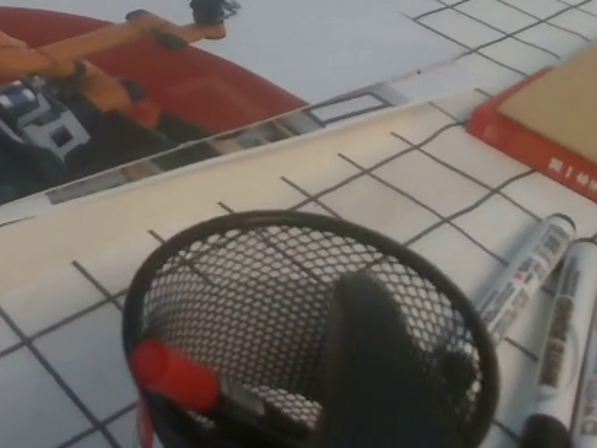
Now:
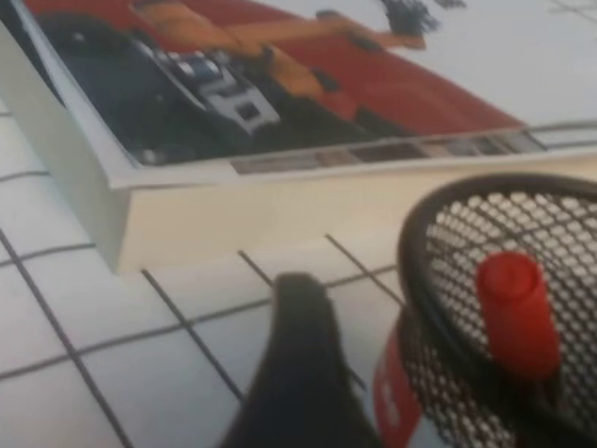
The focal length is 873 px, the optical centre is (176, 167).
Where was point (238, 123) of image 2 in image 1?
[52, 152]
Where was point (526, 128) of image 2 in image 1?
[307, 107]
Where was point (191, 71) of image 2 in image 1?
[10, 103]
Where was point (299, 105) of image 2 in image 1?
[108, 120]
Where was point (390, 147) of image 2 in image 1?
[187, 149]
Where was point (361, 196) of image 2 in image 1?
[170, 194]
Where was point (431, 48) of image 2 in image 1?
[229, 35]
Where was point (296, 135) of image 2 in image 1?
[105, 153]
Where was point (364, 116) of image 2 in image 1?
[166, 121]
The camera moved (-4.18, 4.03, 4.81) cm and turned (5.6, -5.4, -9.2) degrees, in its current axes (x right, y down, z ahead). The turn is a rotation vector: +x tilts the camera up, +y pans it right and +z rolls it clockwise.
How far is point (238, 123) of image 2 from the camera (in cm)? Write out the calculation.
Same point in image 1: (52, 152)
Lens distortion: small
Corrected for the turn = (52, 152) rotated by (-5.6, 5.4, 9.2) degrees = (132, 224)
Shift in x = 132 - 238 = -106 px
Pixels from centre = 132 - 176 = -44 px
Depth = (focal length * move right - pixels from centre * move ahead) / shift = (873 * (-4.18) - (-44) * 4.81) / (-106) = (-3649.14 - (-211.64)) / (-106) = -3437.5 / (-106) = 32.4 cm
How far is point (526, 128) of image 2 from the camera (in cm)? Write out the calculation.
Same point in image 1: (307, 107)
Lens distortion: small
Corrected for the turn = (307, 107) rotated by (-5.6, 5.4, 9.2) degrees = (393, 221)
Shift in x = 393 - 526 = -133 px
Pixels from centre = 393 - 176 = 217 px
Depth = (focal length * move right - pixels from centre * move ahead) / shift = (873 * (-4.18) - 217 * 4.81) / (-133) = (-3649.14 - 1043.77) / (-133) = -4692.91 / (-133) = 35.3 cm
